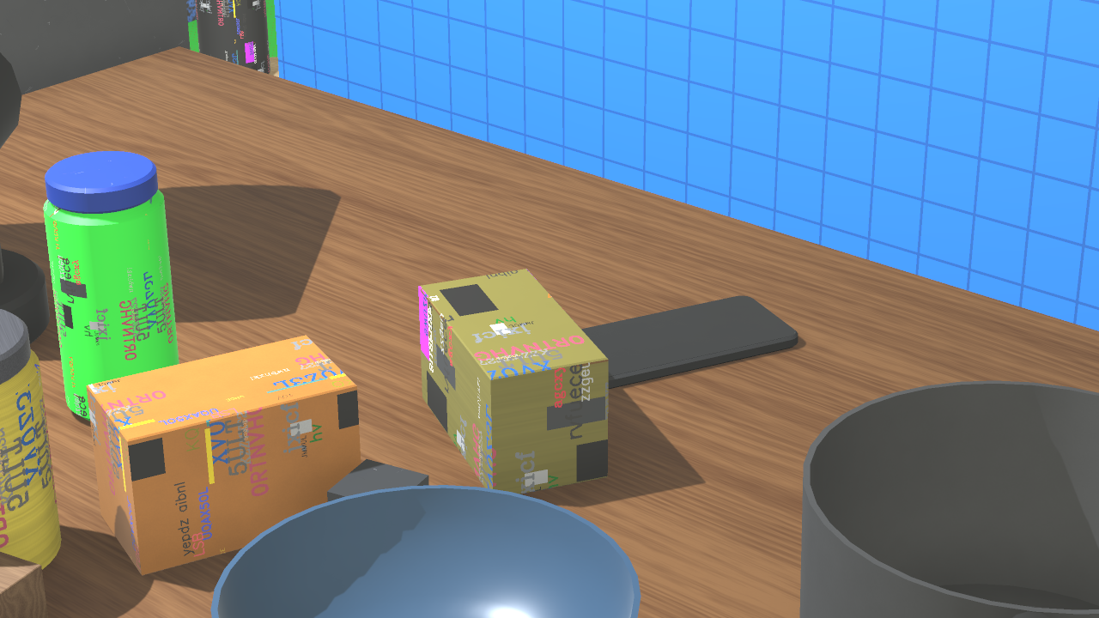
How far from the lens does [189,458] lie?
1.044 metres

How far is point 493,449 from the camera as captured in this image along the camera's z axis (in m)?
1.111

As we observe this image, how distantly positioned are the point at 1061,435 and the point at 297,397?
380mm

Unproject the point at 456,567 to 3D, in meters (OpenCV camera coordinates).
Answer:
(-0.046, 0.127, 1.020)

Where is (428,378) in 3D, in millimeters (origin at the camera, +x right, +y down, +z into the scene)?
(-71, 41, 1211)

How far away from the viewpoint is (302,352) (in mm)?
1110

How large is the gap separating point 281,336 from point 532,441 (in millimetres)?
255

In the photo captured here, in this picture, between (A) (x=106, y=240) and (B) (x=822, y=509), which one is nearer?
(B) (x=822, y=509)

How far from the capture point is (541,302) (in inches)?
46.34

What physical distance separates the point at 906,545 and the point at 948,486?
0.036m

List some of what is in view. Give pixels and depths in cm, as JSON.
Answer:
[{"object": "phone", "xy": [689, 339], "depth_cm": 128.2}]

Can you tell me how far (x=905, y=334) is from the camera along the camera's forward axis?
1.305 m

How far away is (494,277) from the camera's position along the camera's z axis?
47.56 inches

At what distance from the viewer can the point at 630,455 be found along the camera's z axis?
1.168m

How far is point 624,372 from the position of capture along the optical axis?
1.243 m

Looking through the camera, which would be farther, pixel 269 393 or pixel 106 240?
pixel 106 240

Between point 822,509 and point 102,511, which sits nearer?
point 822,509

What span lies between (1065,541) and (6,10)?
1027 mm
